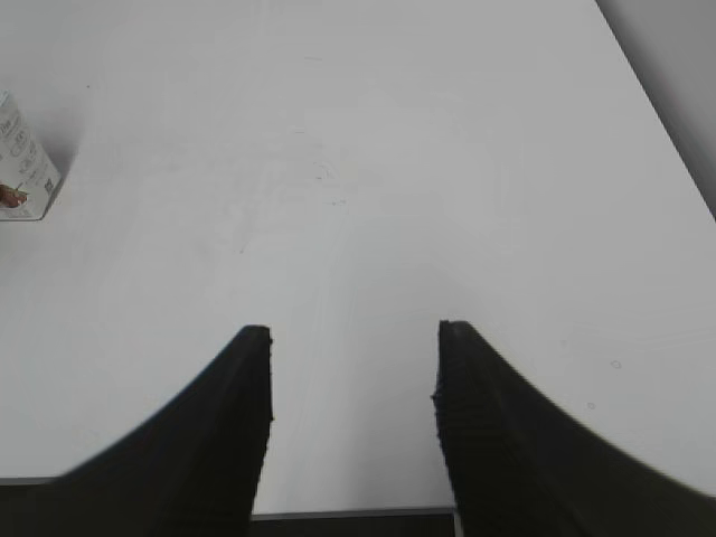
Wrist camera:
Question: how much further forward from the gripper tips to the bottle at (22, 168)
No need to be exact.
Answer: approximately 317 millimeters

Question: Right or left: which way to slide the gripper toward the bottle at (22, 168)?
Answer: left

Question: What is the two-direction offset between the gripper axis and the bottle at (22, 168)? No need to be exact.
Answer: left: 247 millimeters, then down: 46 millimeters

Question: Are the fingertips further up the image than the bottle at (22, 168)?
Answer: no

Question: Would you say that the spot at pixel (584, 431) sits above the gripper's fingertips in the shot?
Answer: no

